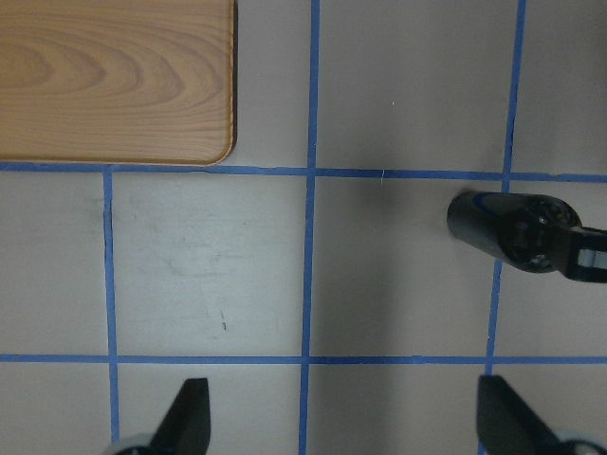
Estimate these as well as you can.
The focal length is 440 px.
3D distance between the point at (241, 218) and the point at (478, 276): 30.6cm
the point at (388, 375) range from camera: 56.8cm
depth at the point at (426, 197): 53.9cm
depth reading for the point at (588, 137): 53.8cm
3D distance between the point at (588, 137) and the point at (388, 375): 38.8cm
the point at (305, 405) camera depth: 56.9cm
